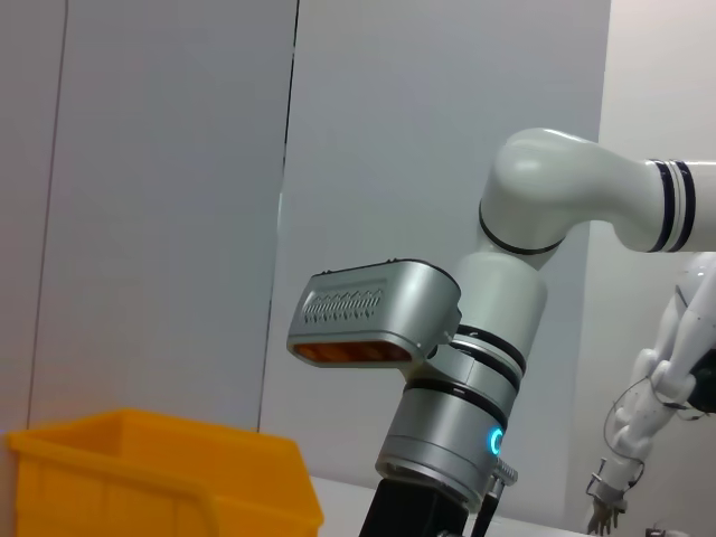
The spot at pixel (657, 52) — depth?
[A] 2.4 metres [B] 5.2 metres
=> [A] 2.4 metres
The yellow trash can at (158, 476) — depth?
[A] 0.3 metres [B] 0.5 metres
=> [B] 0.5 metres
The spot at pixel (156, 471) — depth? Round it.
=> 0.5 metres
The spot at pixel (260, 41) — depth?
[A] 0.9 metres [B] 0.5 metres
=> [A] 0.9 metres
